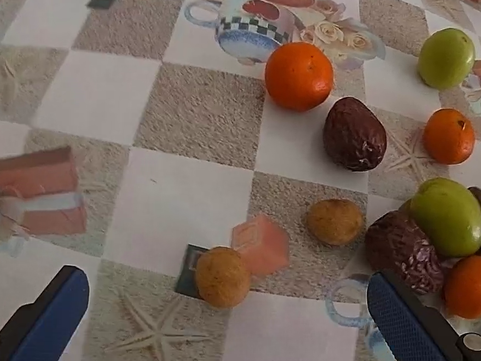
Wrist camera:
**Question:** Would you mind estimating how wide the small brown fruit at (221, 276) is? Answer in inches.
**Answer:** Roughly 0.9 inches.

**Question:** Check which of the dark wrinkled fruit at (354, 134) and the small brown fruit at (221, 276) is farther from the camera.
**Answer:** It's the dark wrinkled fruit.

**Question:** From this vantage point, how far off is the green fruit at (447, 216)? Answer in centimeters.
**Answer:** 14.6 centimeters from the camera.

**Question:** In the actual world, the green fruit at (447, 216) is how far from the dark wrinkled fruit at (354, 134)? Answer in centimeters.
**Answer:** About 6.7 centimeters.

